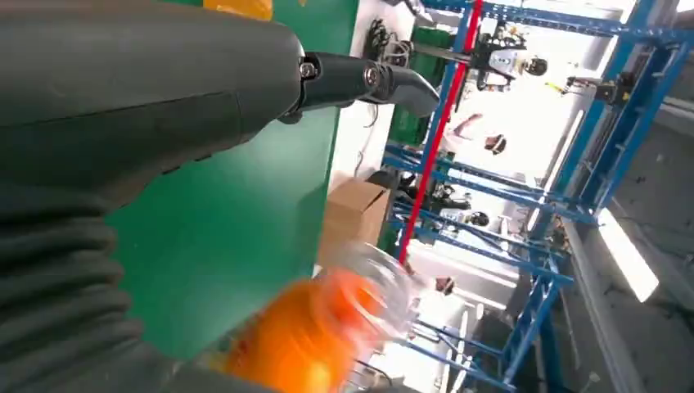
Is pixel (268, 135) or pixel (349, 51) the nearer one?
Pixel (268, 135).

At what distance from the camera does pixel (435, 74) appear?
230 cm.

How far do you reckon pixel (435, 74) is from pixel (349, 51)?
167 cm.

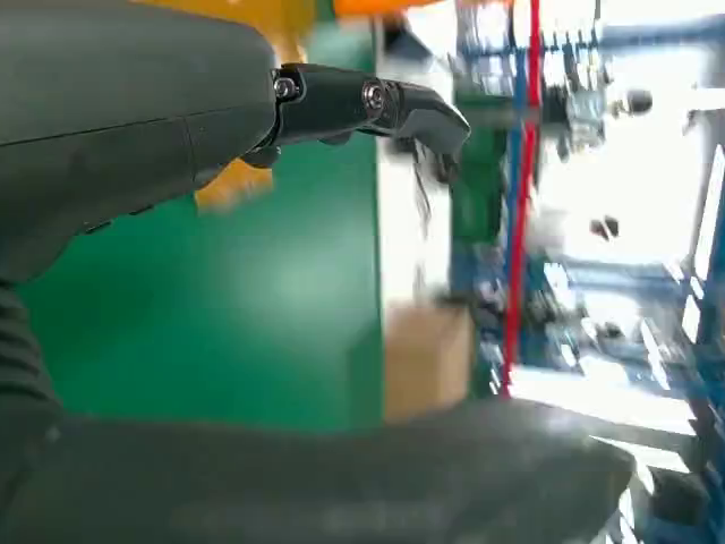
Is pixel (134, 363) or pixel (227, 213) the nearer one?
Pixel (134, 363).

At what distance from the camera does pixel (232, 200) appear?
48 cm.

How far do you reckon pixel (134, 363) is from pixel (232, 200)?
18 cm.

